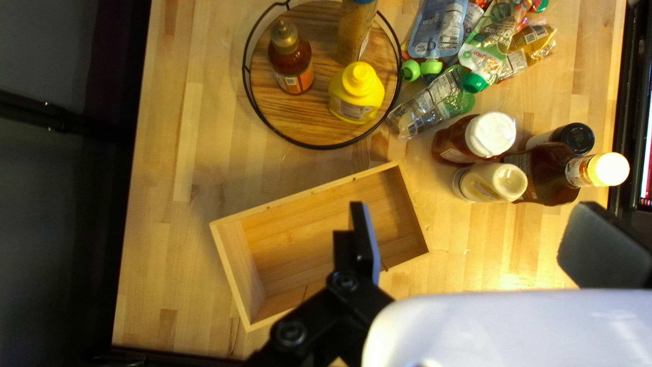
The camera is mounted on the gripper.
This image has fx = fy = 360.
Which is at a greater distance from the camera, point (615, 192) or point (568, 242)?
point (615, 192)
How far is point (88, 326) from me, looking through this camera?
72.5 cm
Compute the depth of point (14, 134) in camera coordinates.
54.3 cm
From the camera, how far is point (107, 177)?
75.1 cm
